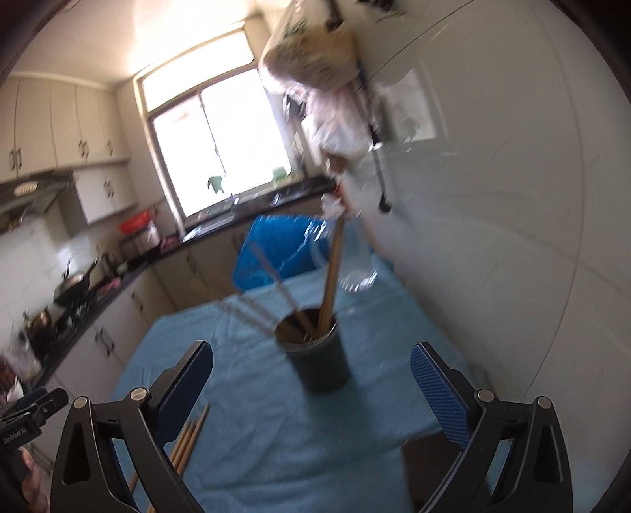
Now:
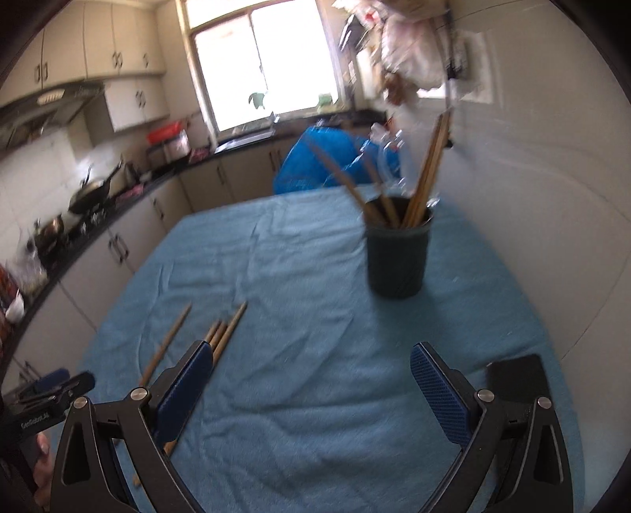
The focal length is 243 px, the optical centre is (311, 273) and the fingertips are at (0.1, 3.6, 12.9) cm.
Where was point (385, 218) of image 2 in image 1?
[301, 330]
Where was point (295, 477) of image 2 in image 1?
out of view
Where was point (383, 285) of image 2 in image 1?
[311, 384]
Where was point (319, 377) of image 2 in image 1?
[263, 462]
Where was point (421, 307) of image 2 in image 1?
[347, 398]
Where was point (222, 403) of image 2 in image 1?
[196, 483]
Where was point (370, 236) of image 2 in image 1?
[289, 351]
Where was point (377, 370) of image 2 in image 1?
[305, 456]
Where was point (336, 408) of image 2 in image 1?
[276, 485]
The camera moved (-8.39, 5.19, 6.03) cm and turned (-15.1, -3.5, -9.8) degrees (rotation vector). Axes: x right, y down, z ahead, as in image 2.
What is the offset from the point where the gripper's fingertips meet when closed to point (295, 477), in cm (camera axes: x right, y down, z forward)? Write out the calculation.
Match in image 1: out of view, so can't triangulate
Estimated depth ≈ 14.4 cm
Right of the camera ≈ -1.3 cm
Down from the camera ≈ 16.4 cm
Offset = (right, down, depth) − fingertips = (-1.3, 16.4, 14.4) − (0.1, 3.6, 12.9) = (-1.4, 12.8, 1.5) cm
Between the fingers? no
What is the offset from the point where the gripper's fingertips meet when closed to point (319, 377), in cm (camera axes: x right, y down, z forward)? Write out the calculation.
Match in image 1: (263, 462)
Lens distortion: too large to triangulate
Estimated depth ≈ 21.9 cm
Right of the camera ≈ 0.8 cm
Down from the camera ≈ 9.9 cm
Offset = (right, down, depth) − fingertips = (0.8, 9.9, 21.9) − (0.1, 3.6, 12.9) = (0.7, 6.3, 9.0) cm
Between the fingers? no
